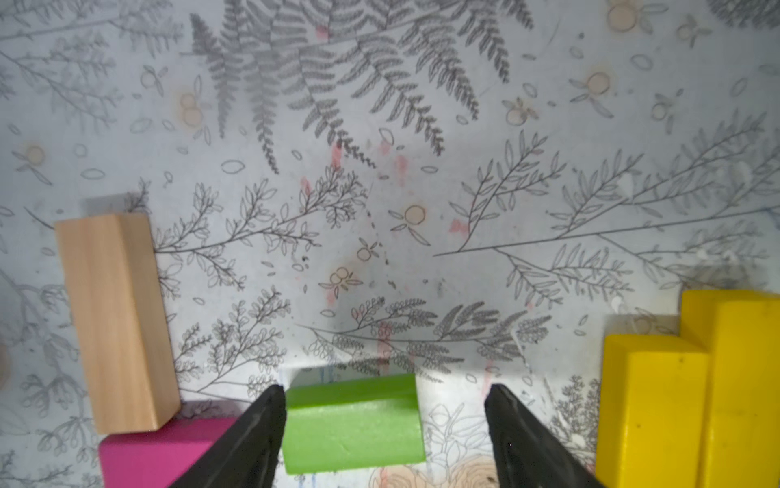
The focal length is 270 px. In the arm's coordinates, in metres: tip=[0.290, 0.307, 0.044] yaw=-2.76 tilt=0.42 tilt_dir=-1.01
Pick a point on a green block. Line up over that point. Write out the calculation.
Green block: pixel (353, 425)
Going straight down, the gripper lands at: (393, 357)
Offset right in the picture ≈ -0.016 m
Offset up in the picture ≈ -0.022 m
Picture right, in the arm's axes = (cos(yaw), sin(yaw)) = (cos(-2.76), sin(-2.76)) = (-0.928, -0.372)
Picture up, in the arm's axes = (-sin(yaw), cos(yaw)) = (0.372, -0.928)
Move = offset right × picture right + offset up × picture up = -0.016 × (-0.928, -0.372) + (-0.022) × (0.372, -0.928) = (0.007, 0.026) m
Goal = tip + move = (0.290, 0.307) + (0.007, 0.026) = (0.297, 0.333) m
Distance to move = √(0.007² + 0.026²) = 0.027 m
Lined up before the move (within 0.02 m)? 0.027 ≥ 0.02, so no
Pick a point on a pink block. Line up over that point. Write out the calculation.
Pink block: pixel (144, 460)
Going straight down, the gripper lands at: (393, 357)
Offset right in the picture ≈ -0.108 m
Offset up in the picture ≈ -0.040 m
Picture right, in the arm's axes = (cos(yaw), sin(yaw)) = (cos(-2.76), sin(-2.76)) = (-0.928, -0.372)
Picture up, in the arm's axes = (-sin(yaw), cos(yaw)) = (0.372, -0.928)
Move = offset right × picture right + offset up × picture up = -0.108 × (-0.928, -0.372) + (-0.040) × (0.372, -0.928) = (0.085, 0.077) m
Goal = tip + move = (0.290, 0.307) + (0.085, 0.077) = (0.375, 0.384) m
Distance to move = √(0.085² + 0.077²) = 0.115 m
Lined up before the move (within 0.02 m)? 0.115 ≥ 0.02, so no
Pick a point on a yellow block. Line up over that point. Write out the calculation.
Yellow block: pixel (654, 373)
Going straight down, the gripper lands at: (393, 357)
Offset right in the picture ≈ 0.102 m
Offset up in the picture ≈ 0.004 m
Picture right, in the arm's axes = (cos(yaw), sin(yaw)) = (cos(-2.76), sin(-2.76)) = (-0.928, -0.372)
Picture up, in the arm's axes = (-sin(yaw), cos(yaw)) = (0.372, -0.928)
Move = offset right × picture right + offset up × picture up = 0.102 × (-0.928, -0.372) + 0.004 × (0.372, -0.928) = (-0.093, -0.042) m
Goal = tip + move = (0.290, 0.307) + (-0.093, -0.042) = (0.197, 0.265) m
Distance to move = √((-0.093)² + (-0.042)²) = 0.102 m
Lined up before the move (within 0.02 m)? 0.102 ≥ 0.02, so no
